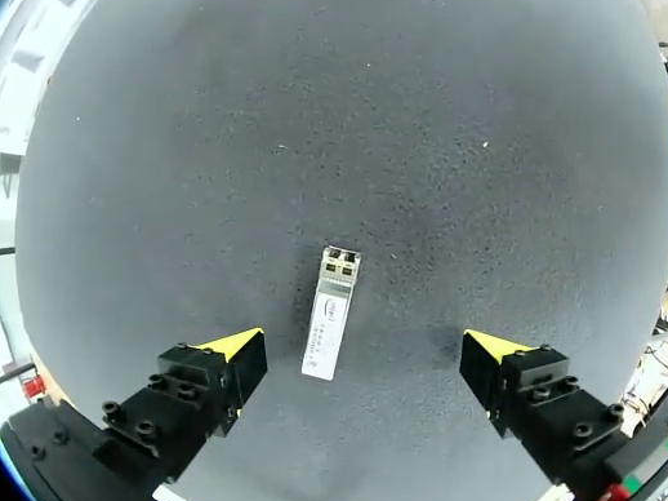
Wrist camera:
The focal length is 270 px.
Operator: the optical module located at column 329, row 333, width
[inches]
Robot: 0.5 inches.
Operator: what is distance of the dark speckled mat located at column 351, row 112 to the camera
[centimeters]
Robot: 10.8 centimeters.
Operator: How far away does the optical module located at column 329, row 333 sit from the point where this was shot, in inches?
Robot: 4.1 inches.
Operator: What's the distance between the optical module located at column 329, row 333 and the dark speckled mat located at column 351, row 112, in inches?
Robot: 3.6 inches.
